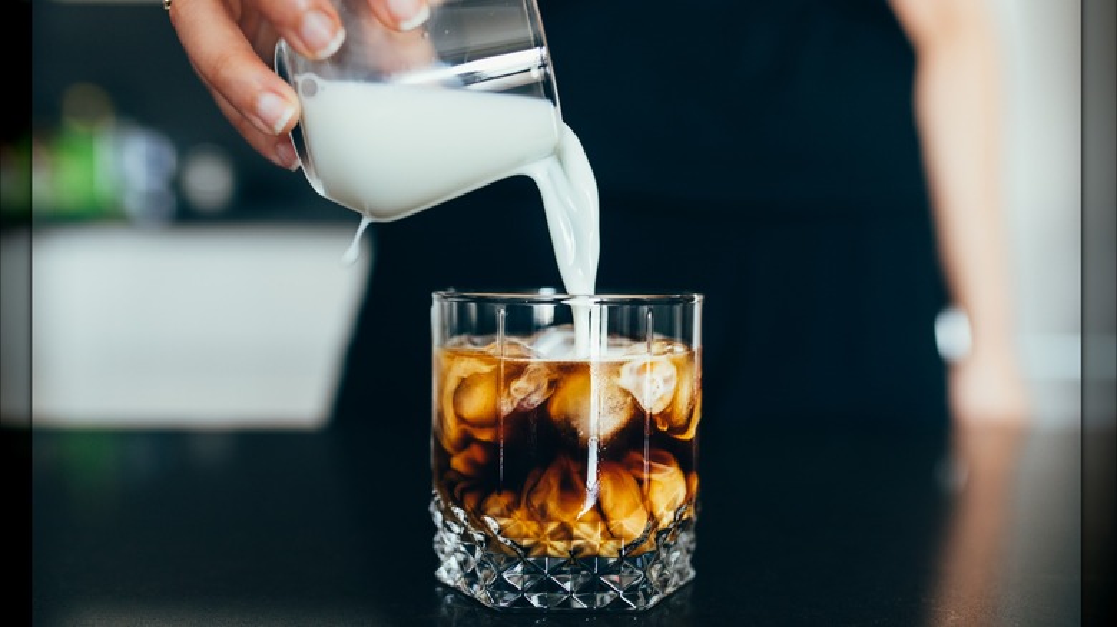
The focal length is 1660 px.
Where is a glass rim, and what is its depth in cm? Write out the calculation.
Location: (566, 297)
Opposite edges: (431, 294), (703, 297)
Apparent span = sqrt((703 - 431)^2 + (297 - 294)^2) = 272 px
True span ≈ 8.2 cm
Depth = focal length * true span / apparent span = 1660 * 8.2 / 272 = 50.0 cm
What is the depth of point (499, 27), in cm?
49.3
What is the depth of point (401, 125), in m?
0.495
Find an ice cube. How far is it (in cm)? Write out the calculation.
Location: (468, 401)
Opposite edges: (461, 352), (463, 448)
Apparent span = sqrt((463 - 461)^2 + (448 - 352)^2) = 96 px
True span ≈ 2.9 cm
Depth = focal length * true span / apparent span = 1660 * 2.9 / 96 = 50.1 cm
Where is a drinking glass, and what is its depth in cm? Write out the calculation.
Location: (564, 445)
Opposite edges: (562, 294), (564, 609)
Apparent span = sqrt((564 - 562)^2 + (609 - 294)^2) = 315 px
True span ≈ 9.4 cm
Depth = focal length * true span / apparent span = 1660 * 9.4 / 315 = 49.5 cm
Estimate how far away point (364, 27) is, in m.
0.484
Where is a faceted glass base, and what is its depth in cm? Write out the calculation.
Location: (557, 570)
Opposite edges: (440, 561), (689, 579)
Apparent span = sqrt((689 - 440)^2 + (579 - 561)^2) = 250 px
True span ≈ 7.4 cm
Depth = focal length * true span / apparent span = 1660 * 7.4 / 250 = 49.1 cm
